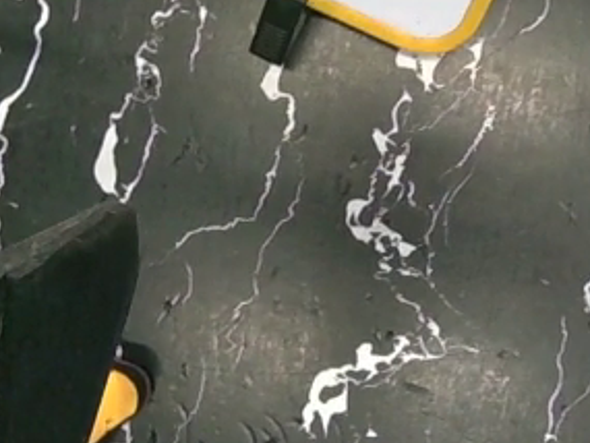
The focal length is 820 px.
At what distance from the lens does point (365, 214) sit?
1.045 ft

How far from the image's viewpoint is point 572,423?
0.322m

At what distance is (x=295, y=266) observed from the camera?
1.066 ft

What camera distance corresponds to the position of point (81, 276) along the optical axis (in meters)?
0.134

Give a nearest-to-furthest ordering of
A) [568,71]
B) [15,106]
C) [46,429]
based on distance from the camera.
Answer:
[46,429]
[568,71]
[15,106]

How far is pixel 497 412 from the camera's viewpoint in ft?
1.066

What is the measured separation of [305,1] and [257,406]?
16.1cm

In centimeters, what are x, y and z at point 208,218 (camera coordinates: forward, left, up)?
(32.6, 3.3, 0.2)

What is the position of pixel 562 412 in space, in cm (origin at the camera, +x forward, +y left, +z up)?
(32.2, -10.6, -7.6)

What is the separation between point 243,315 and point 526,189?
121mm

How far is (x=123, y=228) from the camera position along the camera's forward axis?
0.153m

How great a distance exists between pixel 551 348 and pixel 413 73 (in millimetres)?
121

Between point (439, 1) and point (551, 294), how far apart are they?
4.95 inches

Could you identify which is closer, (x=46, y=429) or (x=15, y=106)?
(x=46, y=429)

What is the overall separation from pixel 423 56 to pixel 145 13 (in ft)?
0.353

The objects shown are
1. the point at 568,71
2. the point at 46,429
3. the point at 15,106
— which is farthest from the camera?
the point at 15,106

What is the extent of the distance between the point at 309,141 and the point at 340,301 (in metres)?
0.063

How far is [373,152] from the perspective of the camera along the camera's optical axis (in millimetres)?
314

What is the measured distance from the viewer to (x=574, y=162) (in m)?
0.305

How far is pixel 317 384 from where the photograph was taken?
331 millimetres

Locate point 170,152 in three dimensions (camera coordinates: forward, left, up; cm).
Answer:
(32.4, 4.7, 2.7)

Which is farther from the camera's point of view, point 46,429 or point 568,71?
point 568,71
